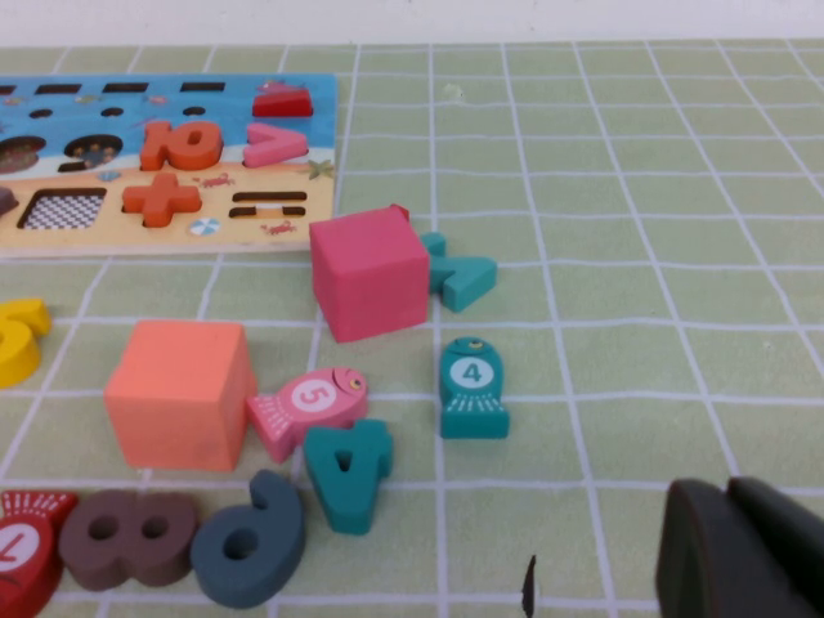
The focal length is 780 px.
(1) If this photo were flipped left to right, would the orange cube seen at (182,383) appear to the left or right of the magenta cube seen at (370,258)?
[a] right [b] left
Solution: [a]
(2) If the goal is to get the orange cube seen at (182,383) farther from the photo's vertical midline, should I tap its right or left side?
[a] left [b] right
Solution: [b]
